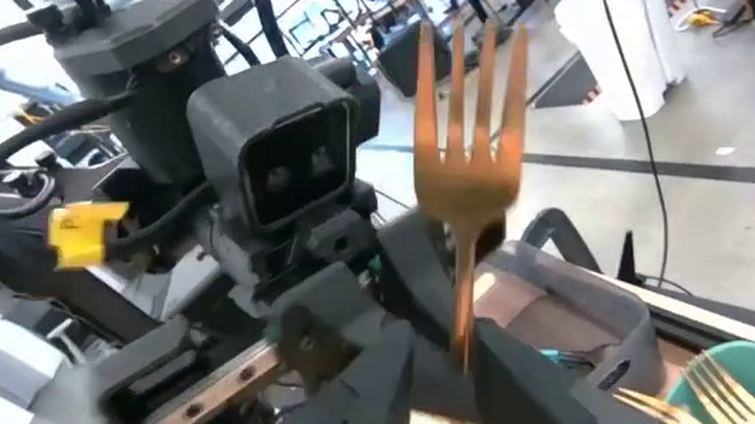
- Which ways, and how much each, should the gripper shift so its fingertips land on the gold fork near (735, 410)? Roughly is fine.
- 18 centimetres right, then 12 centimetres down, then 12 centimetres forward
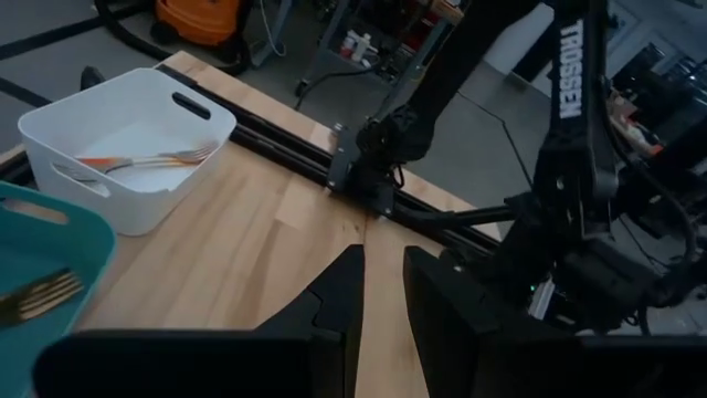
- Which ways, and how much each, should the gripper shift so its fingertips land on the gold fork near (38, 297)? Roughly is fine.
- 28 centimetres left, then 12 centimetres down, then 16 centimetres forward
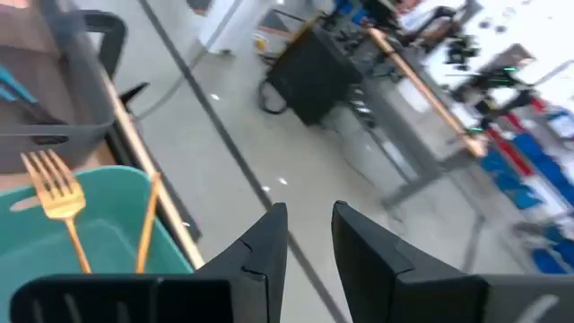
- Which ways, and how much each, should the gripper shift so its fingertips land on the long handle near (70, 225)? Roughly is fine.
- 18 centimetres left, then 7 centimetres down, then 10 centimetres forward
